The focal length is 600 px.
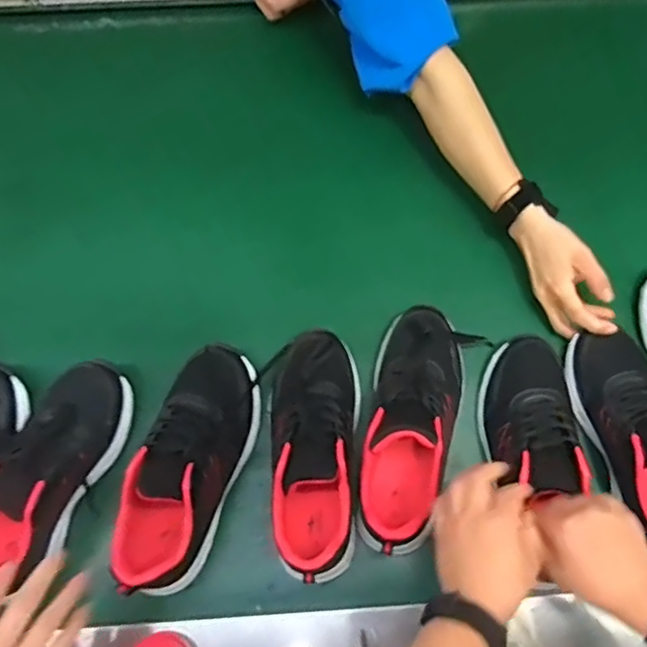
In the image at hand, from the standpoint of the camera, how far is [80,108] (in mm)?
881

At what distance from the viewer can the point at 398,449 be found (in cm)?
64.4

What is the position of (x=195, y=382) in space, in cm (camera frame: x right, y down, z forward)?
(-13.2, 6.6, 65.1)

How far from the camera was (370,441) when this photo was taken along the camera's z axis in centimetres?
58.2

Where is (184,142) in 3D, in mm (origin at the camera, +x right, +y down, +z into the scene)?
(-187, -243, 896)

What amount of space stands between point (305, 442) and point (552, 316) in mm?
316

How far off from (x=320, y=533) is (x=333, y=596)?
108 millimetres

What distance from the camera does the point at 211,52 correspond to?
0.871 meters

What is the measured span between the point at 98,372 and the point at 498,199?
1.599ft

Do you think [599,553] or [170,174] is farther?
[170,174]

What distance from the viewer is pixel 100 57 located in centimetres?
87.4

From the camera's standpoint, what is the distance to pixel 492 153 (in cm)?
68.7

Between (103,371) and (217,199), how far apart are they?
324 millimetres

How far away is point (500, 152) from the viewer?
686 mm

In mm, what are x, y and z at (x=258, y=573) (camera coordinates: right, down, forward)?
(-73, 288, 669)

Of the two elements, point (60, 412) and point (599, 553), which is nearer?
point (599, 553)

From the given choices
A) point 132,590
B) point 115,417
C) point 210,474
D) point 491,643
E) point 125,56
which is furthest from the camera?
point 125,56

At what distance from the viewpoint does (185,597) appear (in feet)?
2.099

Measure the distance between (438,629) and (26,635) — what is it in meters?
0.349

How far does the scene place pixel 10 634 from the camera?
501mm

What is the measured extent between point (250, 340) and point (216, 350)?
0.727 feet

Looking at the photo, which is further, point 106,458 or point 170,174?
point 170,174

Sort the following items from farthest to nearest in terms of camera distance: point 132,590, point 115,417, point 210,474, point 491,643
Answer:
point 115,417 > point 210,474 > point 132,590 > point 491,643
